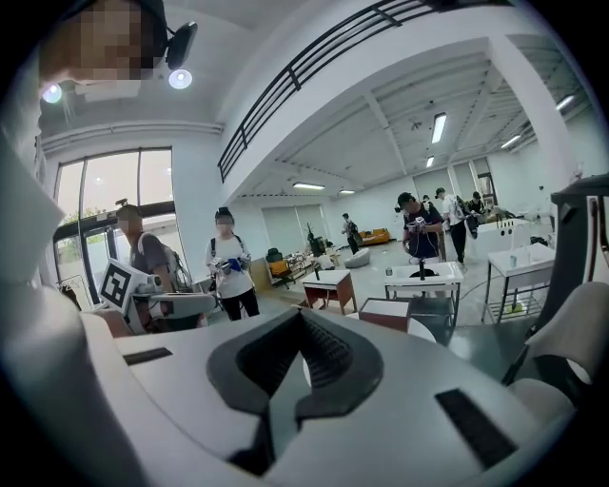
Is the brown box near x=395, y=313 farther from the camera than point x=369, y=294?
No.
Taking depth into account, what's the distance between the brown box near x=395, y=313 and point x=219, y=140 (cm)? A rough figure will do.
Best guess: 566 cm.
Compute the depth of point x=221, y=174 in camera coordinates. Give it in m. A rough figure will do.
About 3.68 m from the camera.
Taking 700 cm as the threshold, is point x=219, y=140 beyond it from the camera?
No.
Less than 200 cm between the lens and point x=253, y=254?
No.
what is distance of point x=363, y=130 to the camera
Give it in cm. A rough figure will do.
Close to 212 cm.
